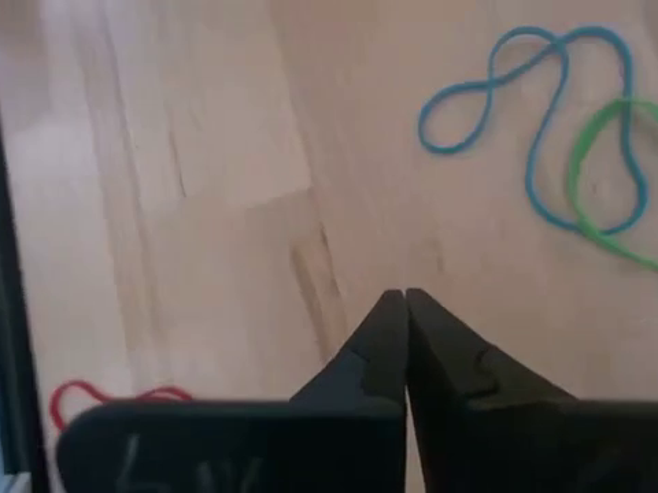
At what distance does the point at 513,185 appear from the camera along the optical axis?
0.560 ft

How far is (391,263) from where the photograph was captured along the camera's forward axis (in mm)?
186

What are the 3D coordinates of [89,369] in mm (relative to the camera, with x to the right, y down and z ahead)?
(-126, 65, 242)

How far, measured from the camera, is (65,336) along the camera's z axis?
0.820 feet

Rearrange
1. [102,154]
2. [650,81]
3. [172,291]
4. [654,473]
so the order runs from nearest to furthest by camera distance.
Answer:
[654,473]
[650,81]
[172,291]
[102,154]

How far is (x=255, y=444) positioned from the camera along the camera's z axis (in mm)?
34

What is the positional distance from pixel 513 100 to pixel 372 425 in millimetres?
170

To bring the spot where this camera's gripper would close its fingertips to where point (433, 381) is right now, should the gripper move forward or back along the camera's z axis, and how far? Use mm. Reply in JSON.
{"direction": "back", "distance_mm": 35}

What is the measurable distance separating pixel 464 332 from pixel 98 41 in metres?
0.263

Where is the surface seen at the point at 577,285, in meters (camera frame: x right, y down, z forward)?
(0.093, 0.015, 0.161)

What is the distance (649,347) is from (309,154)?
0.154 meters

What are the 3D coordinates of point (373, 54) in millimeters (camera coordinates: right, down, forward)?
(20, -84, 194)

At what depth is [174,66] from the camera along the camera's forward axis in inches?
9.16

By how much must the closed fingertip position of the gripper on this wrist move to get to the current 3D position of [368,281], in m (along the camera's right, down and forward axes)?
(0.000, -0.003, 0.081)

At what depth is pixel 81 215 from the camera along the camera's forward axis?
9.85 inches

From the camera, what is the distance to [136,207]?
0.237m

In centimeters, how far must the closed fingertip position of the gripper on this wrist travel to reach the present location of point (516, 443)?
6.2

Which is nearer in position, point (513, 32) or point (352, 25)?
point (513, 32)

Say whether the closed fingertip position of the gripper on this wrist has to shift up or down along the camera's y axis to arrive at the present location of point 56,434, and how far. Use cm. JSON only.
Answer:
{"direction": "down", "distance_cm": 8.4}

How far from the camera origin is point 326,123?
0.200 metres

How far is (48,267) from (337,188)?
0.576ft

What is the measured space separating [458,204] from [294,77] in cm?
9.7

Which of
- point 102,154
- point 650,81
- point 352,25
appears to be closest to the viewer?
point 650,81

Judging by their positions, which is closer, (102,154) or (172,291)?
(172,291)

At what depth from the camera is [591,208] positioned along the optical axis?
160 millimetres

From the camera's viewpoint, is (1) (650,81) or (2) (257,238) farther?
(2) (257,238)

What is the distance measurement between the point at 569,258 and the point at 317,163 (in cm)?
11.1
